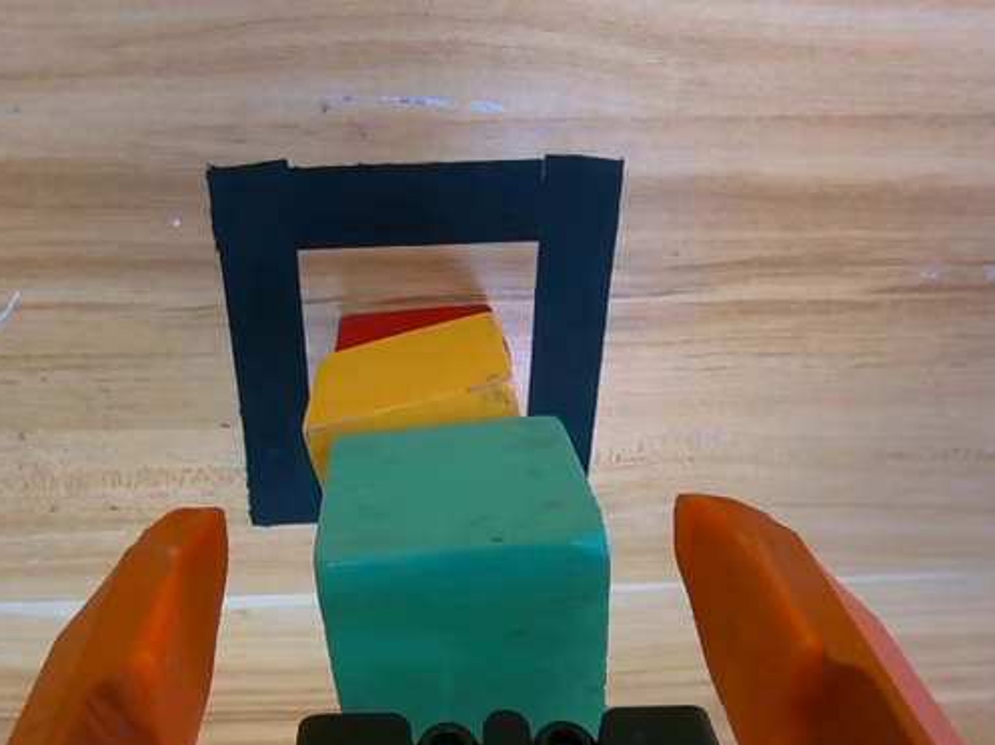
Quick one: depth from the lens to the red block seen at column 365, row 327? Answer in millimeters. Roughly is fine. roughly 204 mm
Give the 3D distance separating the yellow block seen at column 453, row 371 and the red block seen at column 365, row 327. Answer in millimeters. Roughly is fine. roughly 66 mm
